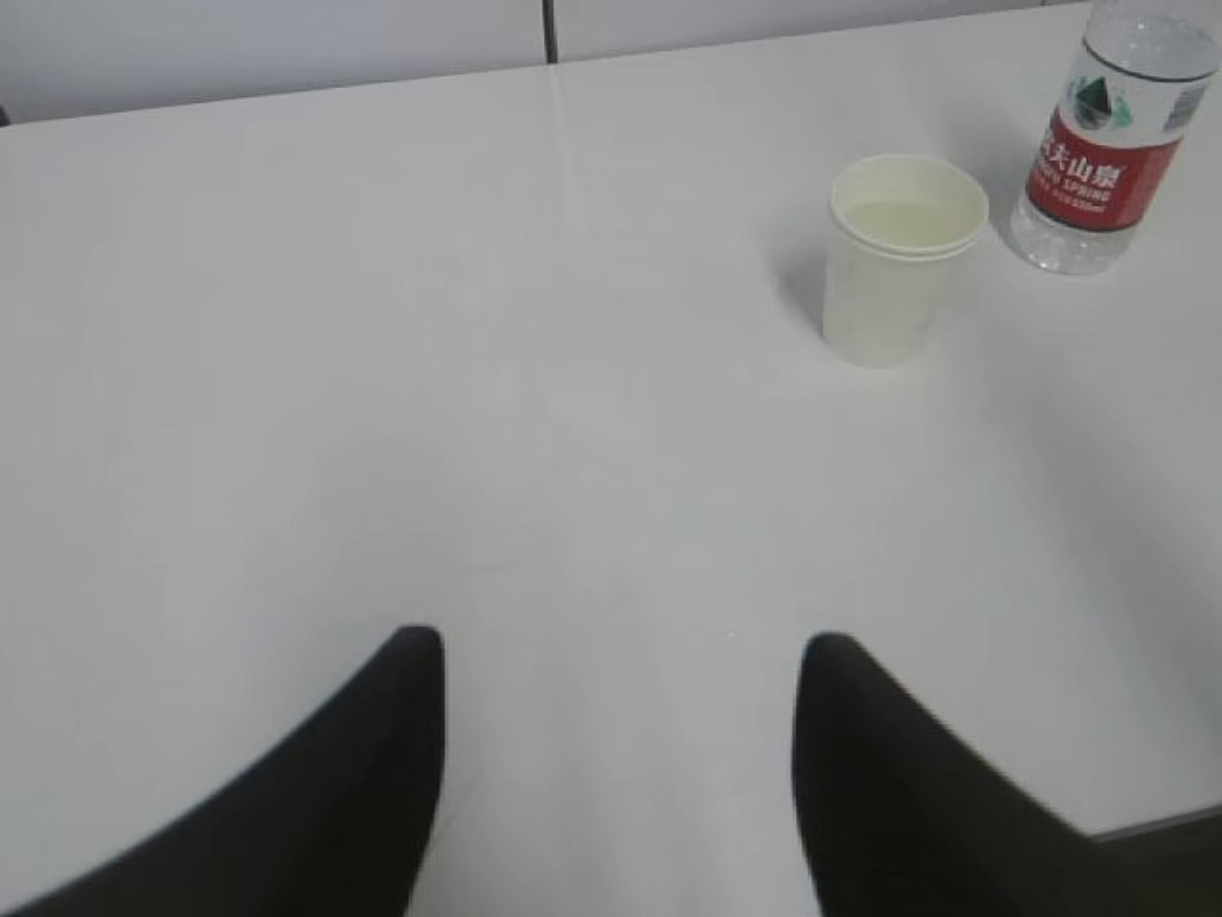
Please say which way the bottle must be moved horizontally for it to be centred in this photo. left
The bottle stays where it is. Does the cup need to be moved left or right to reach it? right
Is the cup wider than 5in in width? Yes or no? No
